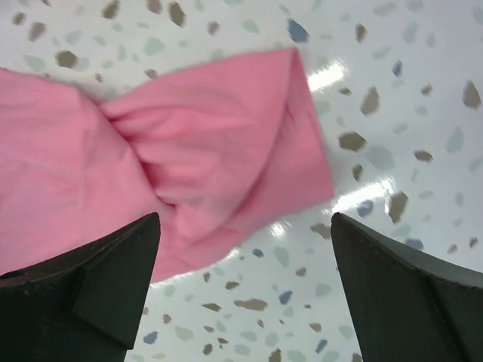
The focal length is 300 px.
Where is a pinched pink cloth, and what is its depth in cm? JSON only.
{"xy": [213, 147], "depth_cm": 23.2}
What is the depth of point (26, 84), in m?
0.279
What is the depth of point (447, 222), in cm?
24.2
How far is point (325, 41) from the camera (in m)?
0.235
